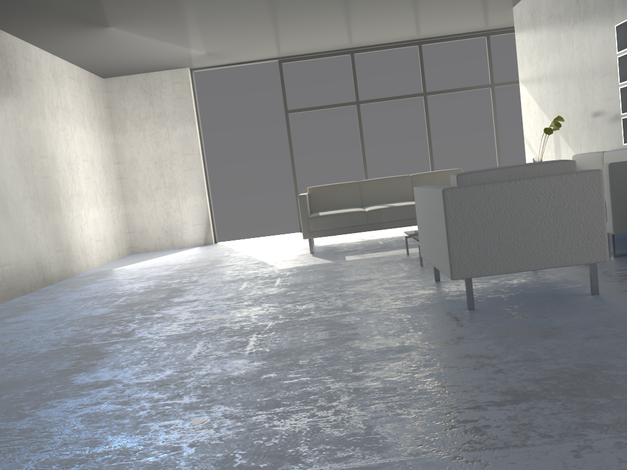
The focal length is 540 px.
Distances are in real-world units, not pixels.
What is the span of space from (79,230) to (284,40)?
3.37 metres

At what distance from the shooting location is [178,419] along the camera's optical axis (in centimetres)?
174

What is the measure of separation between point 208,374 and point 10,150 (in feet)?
13.2

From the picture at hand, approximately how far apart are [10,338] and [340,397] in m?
2.42

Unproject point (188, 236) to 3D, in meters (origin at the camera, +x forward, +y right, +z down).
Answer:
(7.80, -1.80, 0.02)

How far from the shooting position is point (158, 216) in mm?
7770

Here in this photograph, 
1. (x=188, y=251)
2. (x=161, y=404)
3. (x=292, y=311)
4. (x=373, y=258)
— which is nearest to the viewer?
(x=161, y=404)

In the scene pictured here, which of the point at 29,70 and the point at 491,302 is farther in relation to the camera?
the point at 29,70

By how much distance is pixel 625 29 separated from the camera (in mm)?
4485

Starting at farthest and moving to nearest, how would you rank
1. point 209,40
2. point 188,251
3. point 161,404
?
1. point 188,251
2. point 209,40
3. point 161,404

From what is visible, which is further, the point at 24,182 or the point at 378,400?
the point at 24,182

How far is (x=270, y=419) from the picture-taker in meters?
1.65

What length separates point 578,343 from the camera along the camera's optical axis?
1976 mm

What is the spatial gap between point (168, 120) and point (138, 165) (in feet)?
2.52

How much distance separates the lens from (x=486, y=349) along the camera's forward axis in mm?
2033

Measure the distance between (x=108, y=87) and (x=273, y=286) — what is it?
516cm

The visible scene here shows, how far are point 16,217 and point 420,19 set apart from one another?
5.01 metres

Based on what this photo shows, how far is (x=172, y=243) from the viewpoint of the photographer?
7810 millimetres

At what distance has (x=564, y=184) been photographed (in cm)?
252

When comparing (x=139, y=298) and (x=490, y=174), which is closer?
(x=490, y=174)

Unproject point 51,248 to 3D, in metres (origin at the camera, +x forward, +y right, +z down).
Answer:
(5.59, -2.70, 0.14)

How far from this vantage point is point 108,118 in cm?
758

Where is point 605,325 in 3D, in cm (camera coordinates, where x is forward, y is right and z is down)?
(213, 114, 36)
